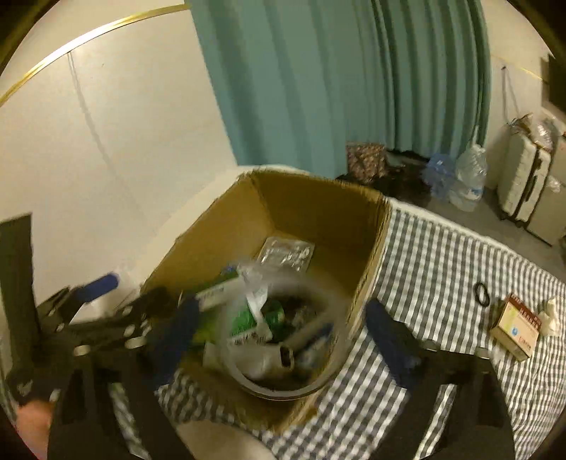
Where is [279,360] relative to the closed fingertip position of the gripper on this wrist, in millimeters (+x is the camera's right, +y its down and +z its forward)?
(-5, 90, 70)

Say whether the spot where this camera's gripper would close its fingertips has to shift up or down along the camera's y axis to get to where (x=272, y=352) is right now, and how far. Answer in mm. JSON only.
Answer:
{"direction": "down", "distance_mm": 83}

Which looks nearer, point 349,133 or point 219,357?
point 219,357

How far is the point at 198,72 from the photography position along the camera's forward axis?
1.318 feet

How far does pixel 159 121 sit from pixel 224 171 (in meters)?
0.249

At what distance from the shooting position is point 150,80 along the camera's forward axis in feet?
1.063

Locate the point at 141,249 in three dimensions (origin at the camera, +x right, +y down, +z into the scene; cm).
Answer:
(-35.9, 3.3, 46.8)

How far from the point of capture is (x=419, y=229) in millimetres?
344

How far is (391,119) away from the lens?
4.898 feet

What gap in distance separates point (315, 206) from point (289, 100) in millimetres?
653

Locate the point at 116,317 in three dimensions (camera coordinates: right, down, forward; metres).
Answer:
(-0.119, 0.057, 0.113)

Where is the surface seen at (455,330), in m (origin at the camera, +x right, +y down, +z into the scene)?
(0.251, 0.137, 0.223)

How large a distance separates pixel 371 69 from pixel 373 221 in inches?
63.18

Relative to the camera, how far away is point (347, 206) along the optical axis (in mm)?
275

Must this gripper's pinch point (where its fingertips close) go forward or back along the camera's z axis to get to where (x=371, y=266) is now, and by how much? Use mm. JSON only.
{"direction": "forward", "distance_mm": 49}

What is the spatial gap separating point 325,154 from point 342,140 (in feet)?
0.844

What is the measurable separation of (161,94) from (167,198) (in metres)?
0.263

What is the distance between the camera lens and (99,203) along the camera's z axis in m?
0.347

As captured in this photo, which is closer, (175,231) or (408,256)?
(408,256)

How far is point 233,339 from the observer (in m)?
0.209

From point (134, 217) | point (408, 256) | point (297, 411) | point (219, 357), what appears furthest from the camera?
point (134, 217)

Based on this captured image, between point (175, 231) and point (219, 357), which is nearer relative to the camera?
point (219, 357)

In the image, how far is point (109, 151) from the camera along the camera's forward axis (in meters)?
0.327

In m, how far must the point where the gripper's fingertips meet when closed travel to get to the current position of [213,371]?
0.133

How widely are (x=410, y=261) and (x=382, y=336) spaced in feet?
0.934

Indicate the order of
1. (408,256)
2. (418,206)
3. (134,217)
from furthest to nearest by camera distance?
(418,206)
(134,217)
(408,256)

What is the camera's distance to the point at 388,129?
1.586 m
